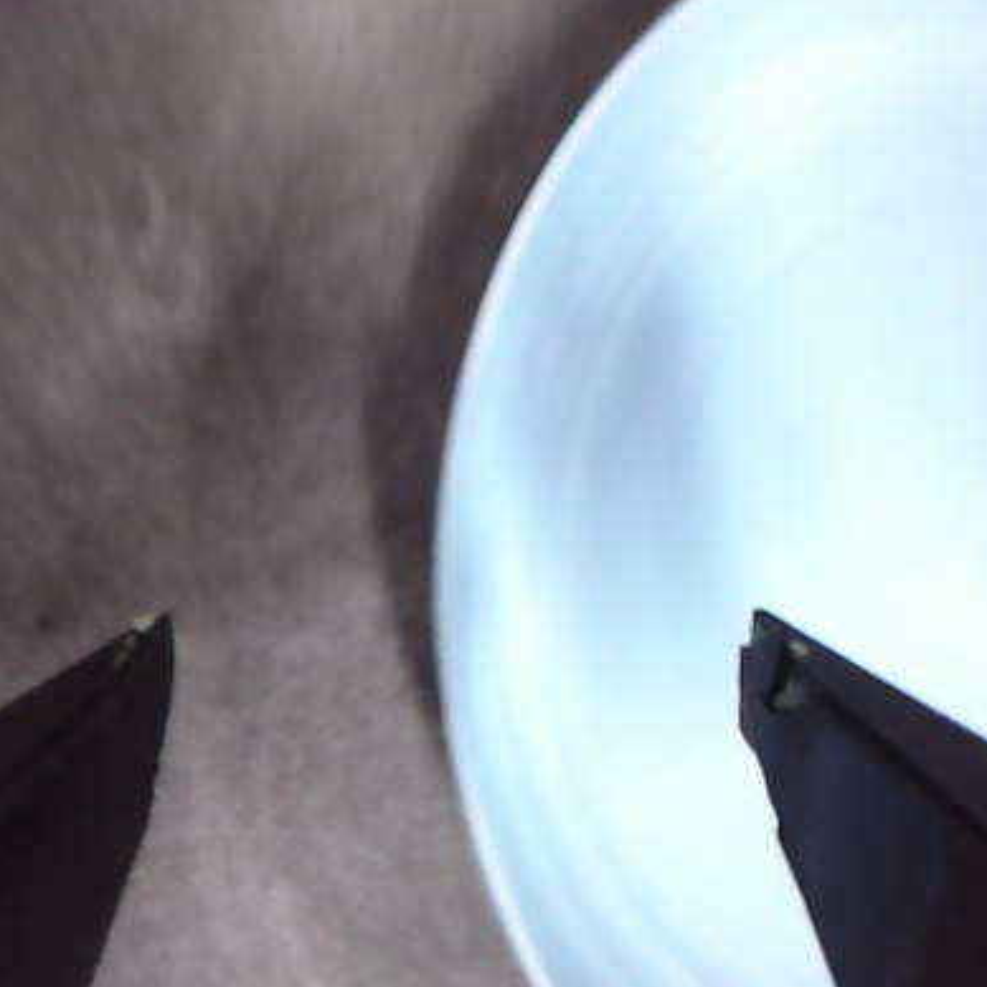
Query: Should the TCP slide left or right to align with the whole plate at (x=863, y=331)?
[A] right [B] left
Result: [A]
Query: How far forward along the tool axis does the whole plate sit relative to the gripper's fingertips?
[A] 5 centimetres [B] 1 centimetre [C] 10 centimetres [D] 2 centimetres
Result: [A]
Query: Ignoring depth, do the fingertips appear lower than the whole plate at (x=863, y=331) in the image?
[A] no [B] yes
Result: [B]
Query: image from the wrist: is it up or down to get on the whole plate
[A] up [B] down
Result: [A]
